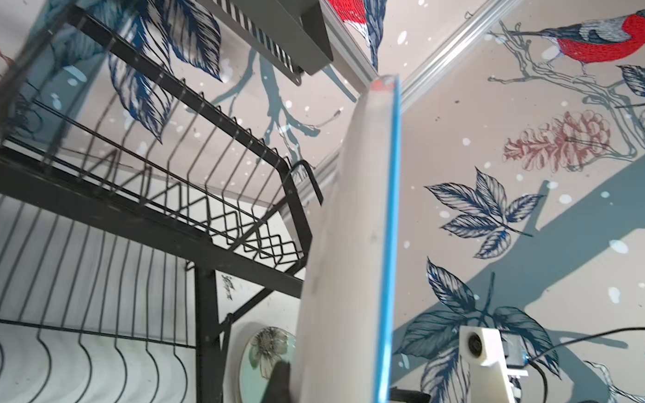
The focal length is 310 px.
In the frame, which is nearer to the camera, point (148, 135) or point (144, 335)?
point (144, 335)

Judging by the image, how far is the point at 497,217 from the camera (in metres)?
0.659

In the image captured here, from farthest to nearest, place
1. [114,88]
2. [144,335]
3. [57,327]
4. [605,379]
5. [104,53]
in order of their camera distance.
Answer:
[605,379]
[114,88]
[104,53]
[144,335]
[57,327]

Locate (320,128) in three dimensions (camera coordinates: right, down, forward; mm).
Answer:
(-6, -173, 786)

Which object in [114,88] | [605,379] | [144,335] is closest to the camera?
[144,335]

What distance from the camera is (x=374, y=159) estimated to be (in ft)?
0.242

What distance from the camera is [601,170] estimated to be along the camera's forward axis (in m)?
0.584

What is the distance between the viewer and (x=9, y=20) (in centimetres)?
35.3

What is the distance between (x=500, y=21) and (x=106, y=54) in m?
0.802

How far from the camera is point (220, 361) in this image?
39.8 centimetres

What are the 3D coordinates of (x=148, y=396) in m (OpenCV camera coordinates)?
(-0.195, 0.203, 0.343)

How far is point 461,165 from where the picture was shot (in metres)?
0.716

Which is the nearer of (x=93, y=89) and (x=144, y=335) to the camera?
(x=144, y=335)

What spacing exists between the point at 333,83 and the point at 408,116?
0.228m

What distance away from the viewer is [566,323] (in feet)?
1.897

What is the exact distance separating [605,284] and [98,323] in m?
0.768

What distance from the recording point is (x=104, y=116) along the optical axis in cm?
48.6

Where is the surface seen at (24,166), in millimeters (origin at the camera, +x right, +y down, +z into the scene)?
(-141, -15, 141)

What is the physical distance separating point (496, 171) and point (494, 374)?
0.484 m

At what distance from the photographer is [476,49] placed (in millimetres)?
745

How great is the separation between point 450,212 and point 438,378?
1.080ft

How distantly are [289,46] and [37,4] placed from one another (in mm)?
309

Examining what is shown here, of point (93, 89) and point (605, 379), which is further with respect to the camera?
point (605, 379)
